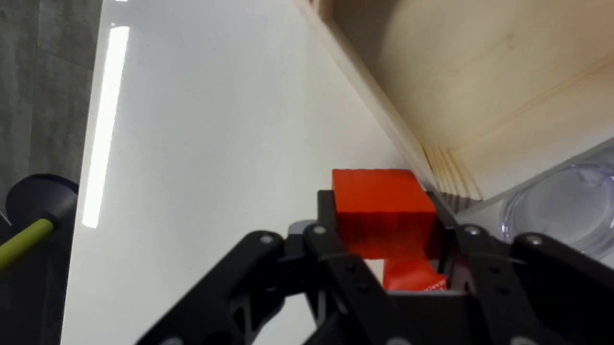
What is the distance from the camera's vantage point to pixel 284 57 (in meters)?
0.205

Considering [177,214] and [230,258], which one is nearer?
[230,258]

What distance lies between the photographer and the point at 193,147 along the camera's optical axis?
234mm

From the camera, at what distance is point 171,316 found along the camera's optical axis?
8.5cm

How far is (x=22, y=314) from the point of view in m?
1.583

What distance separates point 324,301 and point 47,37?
138.2 centimetres

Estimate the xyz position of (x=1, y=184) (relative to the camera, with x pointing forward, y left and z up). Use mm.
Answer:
(1365, 1191, -42)

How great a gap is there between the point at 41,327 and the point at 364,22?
6.763 ft

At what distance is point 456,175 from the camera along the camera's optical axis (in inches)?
7.34

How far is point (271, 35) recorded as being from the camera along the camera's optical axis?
20.0 cm

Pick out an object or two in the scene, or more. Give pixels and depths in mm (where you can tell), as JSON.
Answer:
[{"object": "clear round lid", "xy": [563, 210]}, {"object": "white table", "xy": [230, 143], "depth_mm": 230}, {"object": "red block", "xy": [379, 189], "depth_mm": 159}]

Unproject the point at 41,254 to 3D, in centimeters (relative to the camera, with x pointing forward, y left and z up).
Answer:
(144.1, 109.0, -33.1)

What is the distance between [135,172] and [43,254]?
156.9cm

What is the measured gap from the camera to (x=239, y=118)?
22.3cm

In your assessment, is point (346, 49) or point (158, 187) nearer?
point (346, 49)

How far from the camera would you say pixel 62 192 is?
1314 mm

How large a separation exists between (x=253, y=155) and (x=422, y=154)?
0.348ft
